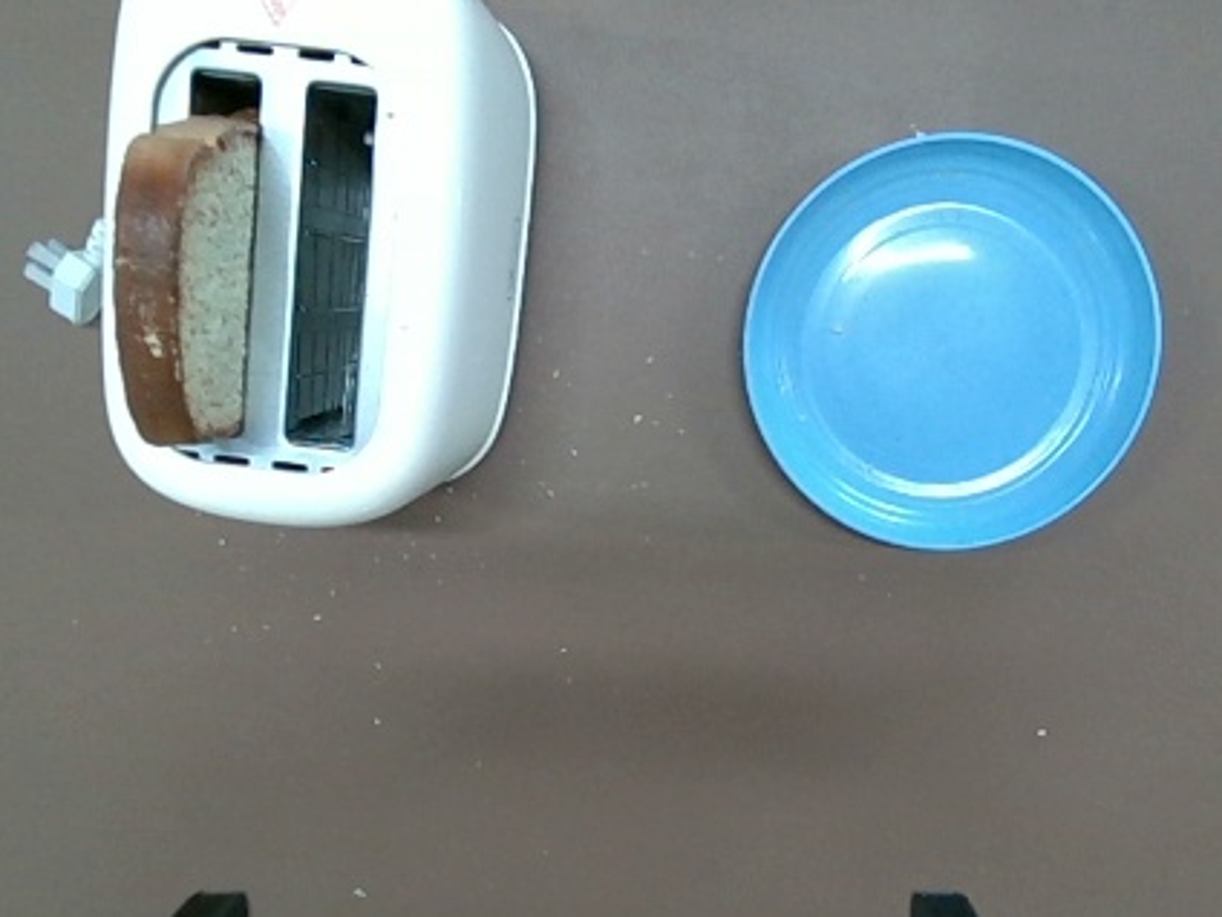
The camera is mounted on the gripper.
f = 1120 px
Q: Given the blue plate at column 955, row 330, is the bread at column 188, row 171 down or up from it in the picture?
[A] up
[B] down
A: A
Q: When the bread is moved over to the blue plate at column 955, row 330, does it end up farther from the camera or closer to it?
[A] farther
[B] closer
A: A
Q: Is the blue plate at column 955, row 330 over 9.4 centimetres across?
[A] Yes
[B] No
A: A
Q: To place the blue plate at column 955, row 330 at the bread, which direction across the image would it travel, left or right?
[A] right
[B] left
A: B
